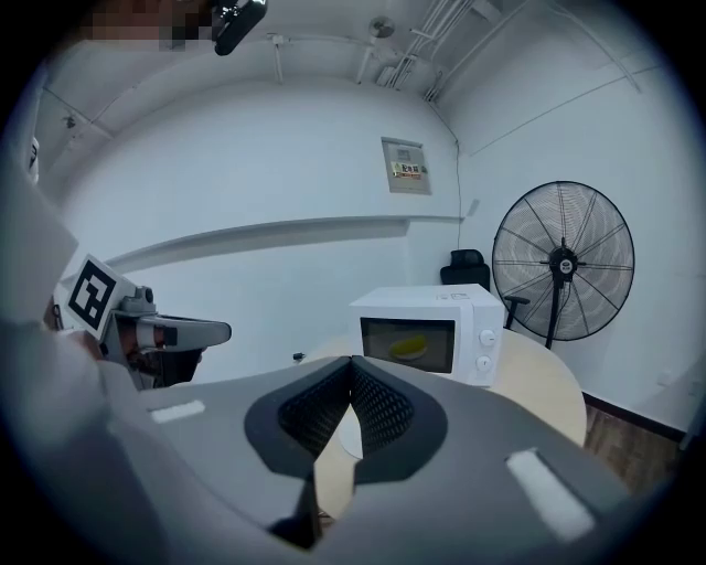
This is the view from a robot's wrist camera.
Input: Compared with point x=453, y=252, is point x=206, y=205 farther from the camera? (yes/no)
Output: no
Input: need distance point x=380, y=140 to point x=206, y=205
Tell me briefly.
Output: Taking depth into account, point x=380, y=140 and point x=206, y=205 are 1.50 m apart.
Input: Quick one: point x=380, y=140 or point x=271, y=176, which is farther out from the camera? Tell me briefly.
Output: Of point x=271, y=176 and point x=380, y=140, the camera is farther from point x=380, y=140.
Input: Distance of point x=499, y=204 relative to point x=263, y=247? Tell me briefly.
Output: Between point x=263, y=247 and point x=499, y=204, the distance is 2.02 m.
